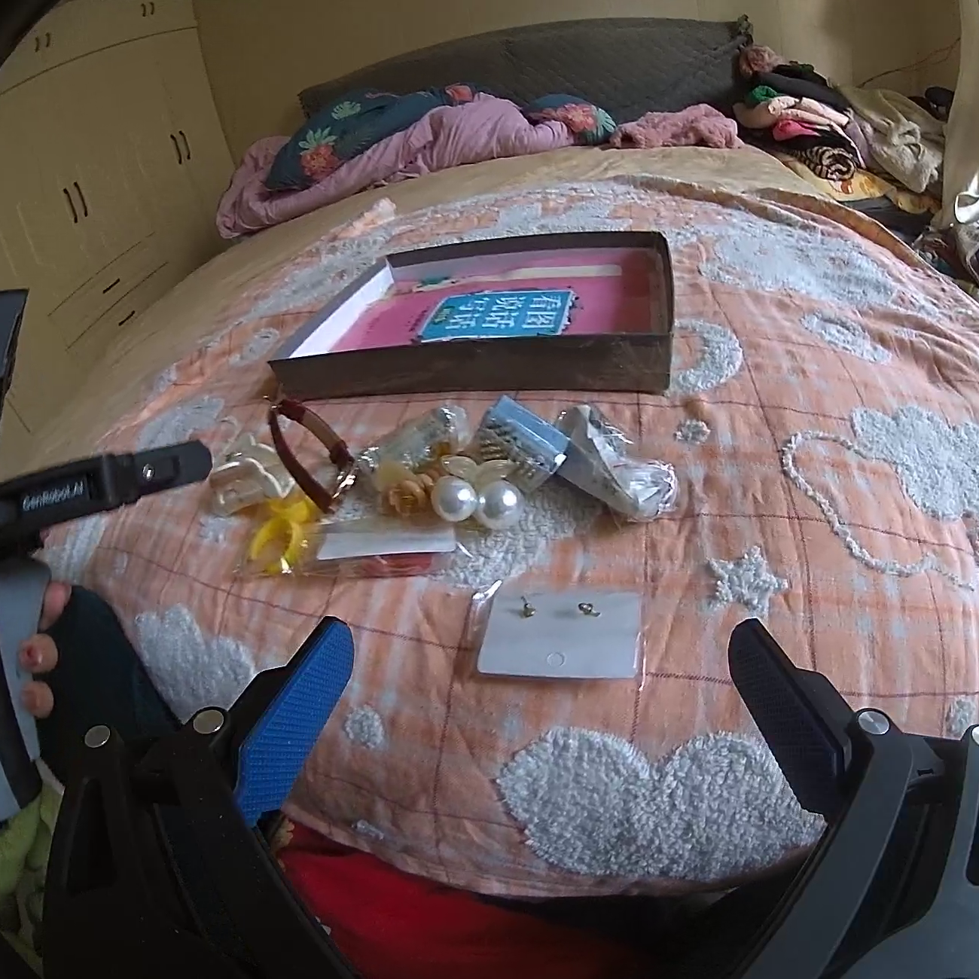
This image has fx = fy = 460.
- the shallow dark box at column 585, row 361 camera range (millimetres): 269
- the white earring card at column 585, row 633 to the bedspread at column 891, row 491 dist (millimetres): 184
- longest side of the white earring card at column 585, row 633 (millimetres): 64
